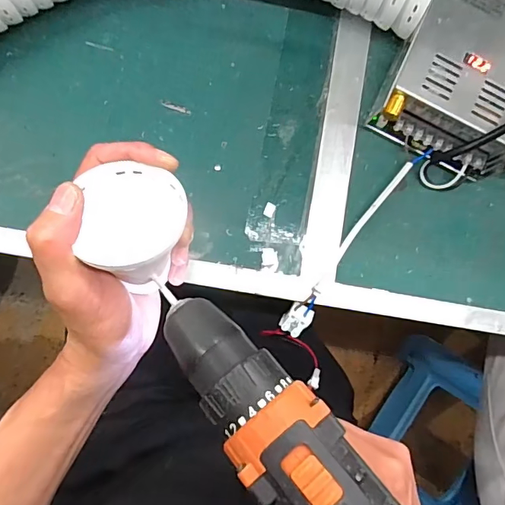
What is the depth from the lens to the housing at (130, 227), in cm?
26.5
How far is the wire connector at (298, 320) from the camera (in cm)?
41.0
